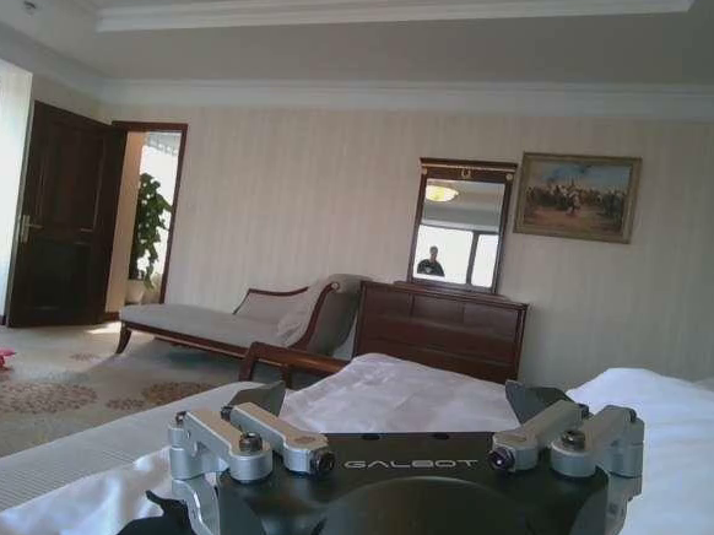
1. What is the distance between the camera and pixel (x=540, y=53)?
about 307.8 centimetres
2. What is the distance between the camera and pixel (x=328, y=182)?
about 407.9 centimetres
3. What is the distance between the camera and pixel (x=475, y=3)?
about 274.5 centimetres
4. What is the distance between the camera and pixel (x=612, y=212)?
about 335.3 centimetres
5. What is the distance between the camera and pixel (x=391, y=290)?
about 338.1 centimetres
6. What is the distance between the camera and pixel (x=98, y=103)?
about 476.9 centimetres
